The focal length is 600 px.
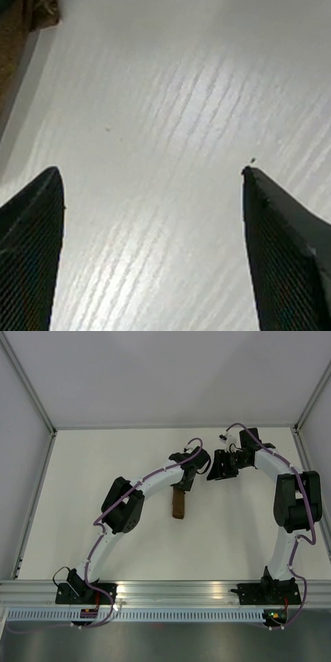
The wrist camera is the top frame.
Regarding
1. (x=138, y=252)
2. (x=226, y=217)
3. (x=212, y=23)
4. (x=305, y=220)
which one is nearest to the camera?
(x=305, y=220)

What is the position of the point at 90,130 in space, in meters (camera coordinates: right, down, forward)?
(-0.032, -0.015, 0.257)

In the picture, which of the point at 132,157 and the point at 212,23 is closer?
the point at 212,23

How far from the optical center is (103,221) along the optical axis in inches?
10.65

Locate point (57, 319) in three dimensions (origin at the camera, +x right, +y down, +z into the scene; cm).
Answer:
(-5.5, 7.7, 31.2)

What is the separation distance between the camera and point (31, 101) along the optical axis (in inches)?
10.66

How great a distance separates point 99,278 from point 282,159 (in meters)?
0.116

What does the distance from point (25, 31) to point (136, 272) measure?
0.377ft

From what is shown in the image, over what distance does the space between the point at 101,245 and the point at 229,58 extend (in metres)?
0.112

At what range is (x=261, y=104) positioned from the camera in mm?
208

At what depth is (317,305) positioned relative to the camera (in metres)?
0.081

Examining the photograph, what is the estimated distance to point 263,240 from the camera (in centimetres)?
12.2

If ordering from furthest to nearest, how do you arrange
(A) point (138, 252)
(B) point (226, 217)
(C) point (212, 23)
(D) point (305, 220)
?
(A) point (138, 252) → (B) point (226, 217) → (C) point (212, 23) → (D) point (305, 220)

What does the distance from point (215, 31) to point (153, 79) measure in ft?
0.114

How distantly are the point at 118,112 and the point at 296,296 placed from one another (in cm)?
16.2

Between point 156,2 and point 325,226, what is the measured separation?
0.135 m

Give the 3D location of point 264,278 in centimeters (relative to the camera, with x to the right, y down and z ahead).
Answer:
(1.9, 2.2, 12.1)

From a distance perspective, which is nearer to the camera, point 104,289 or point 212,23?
point 212,23

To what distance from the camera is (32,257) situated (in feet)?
0.363

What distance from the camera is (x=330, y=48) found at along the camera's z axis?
0.187m

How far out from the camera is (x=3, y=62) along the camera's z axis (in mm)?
251

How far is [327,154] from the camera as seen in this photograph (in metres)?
0.200
